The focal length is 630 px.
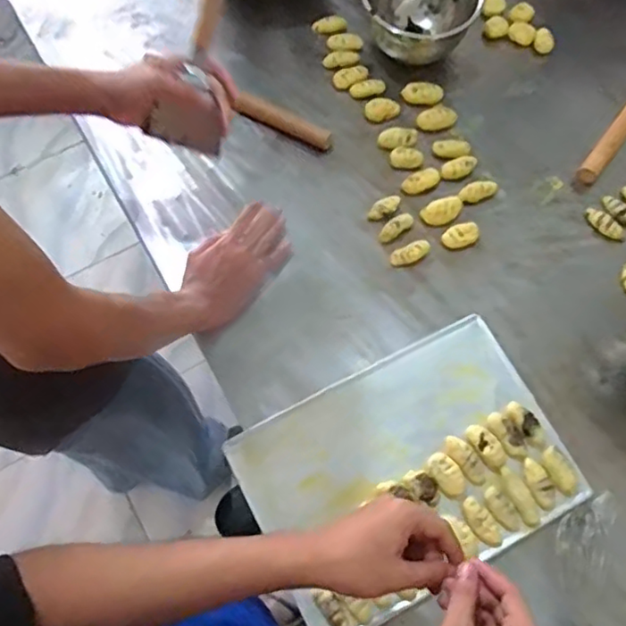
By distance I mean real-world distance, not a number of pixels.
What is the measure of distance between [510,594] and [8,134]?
1.819 meters

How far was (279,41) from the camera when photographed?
1.029 metres

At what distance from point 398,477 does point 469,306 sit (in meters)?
0.246

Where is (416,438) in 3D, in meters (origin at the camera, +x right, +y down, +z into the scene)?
(0.121, 0.148, 0.725)

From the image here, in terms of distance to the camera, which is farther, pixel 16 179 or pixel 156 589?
pixel 16 179

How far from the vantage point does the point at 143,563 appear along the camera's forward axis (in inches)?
16.97

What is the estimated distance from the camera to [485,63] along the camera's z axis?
3.167ft

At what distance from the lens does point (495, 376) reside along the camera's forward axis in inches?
29.70

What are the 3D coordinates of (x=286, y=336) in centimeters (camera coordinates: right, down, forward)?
(-3.4, 3.0, 79.6)

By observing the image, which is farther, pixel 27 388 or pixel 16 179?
pixel 16 179

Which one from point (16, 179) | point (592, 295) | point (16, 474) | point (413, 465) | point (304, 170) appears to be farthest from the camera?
point (16, 179)

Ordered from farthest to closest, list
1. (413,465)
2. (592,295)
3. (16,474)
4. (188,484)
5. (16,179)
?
1. (16,179)
2. (16,474)
3. (188,484)
4. (592,295)
5. (413,465)

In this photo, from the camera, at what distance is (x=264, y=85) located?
38.80 inches

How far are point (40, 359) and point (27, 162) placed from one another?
1574 millimetres

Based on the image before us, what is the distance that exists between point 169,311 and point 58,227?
135.0 centimetres

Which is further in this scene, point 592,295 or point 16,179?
point 16,179

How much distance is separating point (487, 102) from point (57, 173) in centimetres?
136.4

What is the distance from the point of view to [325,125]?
0.919 meters

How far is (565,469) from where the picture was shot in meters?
0.701

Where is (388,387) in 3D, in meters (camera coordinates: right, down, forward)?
(0.091, 0.090, 0.754)

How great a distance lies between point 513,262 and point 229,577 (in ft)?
1.856

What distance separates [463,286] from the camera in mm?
830

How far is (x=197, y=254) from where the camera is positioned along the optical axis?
2.620 feet
